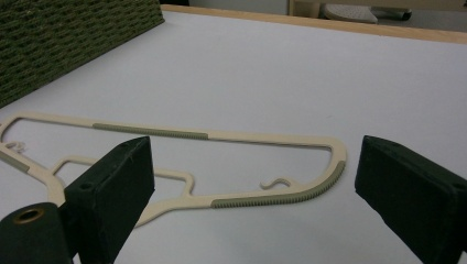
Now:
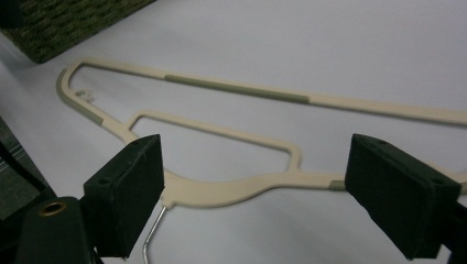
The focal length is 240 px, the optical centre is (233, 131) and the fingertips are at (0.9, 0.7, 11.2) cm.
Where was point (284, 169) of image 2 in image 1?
[179, 195]
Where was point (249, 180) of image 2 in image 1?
[149, 207]
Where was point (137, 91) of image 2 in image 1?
[65, 140]
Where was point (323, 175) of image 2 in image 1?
[208, 196]
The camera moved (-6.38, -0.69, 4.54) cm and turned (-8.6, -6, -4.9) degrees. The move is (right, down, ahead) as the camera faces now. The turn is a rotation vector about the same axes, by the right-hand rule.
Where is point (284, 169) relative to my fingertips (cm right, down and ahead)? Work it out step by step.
In image 1: (179, 195)
Lens distortion: small
Corrected for the turn = (179, 195) rotated by (8.6, 6, 4.9) degrees = (202, 153)
Shift in x = 202 - 284 = -82 px
Pixels from centre = 202 - 233 = -31 px
Depth = (focal length * move right - pixels from centre * move ahead) / shift = (240 * (-6.38) - (-31) * 4.54) / (-82) = (-1531.2 - (-140.74)) / (-82) = -1390.46 / (-82) = 17.0 cm
Right of the camera = (x - centre x) * depth / focal length = (284 - 233) * 17.0 / 240 = 3.6 cm
Down from the camera = (y - centre y) * depth / focal length = (169 - 131) * 17.0 / 240 = 2.7 cm
From the fingertips = (right, down, depth) - fingertips = (3.6, 2.7, 17.0) - (0.9, 0.7, 11.2) = (2.7, 2.0, 5.8) cm
Between the fingers? no
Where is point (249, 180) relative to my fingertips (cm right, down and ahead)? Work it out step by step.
In image 1: (149, 207)
Lens distortion: small
Corrected for the turn = (149, 207) rotated by (8.6, 6, 4.9) degrees = (174, 161)
Shift in x = 174 - 249 = -75 px
Pixels from centre = 174 - 233 = -59 px
Depth = (focal length * move right - pixels from centre * move ahead) / shift = (240 * (-6.38) - (-59) * 4.54) / (-75) = (-1531.2 - (-267.86)) / (-75) = -1263.34 / (-75) = 16.8 cm
Right of the camera = (x - centre x) * depth / focal length = (249 - 233) * 16.8 / 240 = 1.1 cm
Down from the camera = (y - centre y) * depth / focal length = (180 - 131) * 16.8 / 240 = 3.4 cm
From the fingertips = (right, down, depth) - fingertips = (1.1, 3.4, 16.8) - (0.9, 0.7, 11.2) = (0.2, 2.7, 5.6) cm
Between the fingers? no
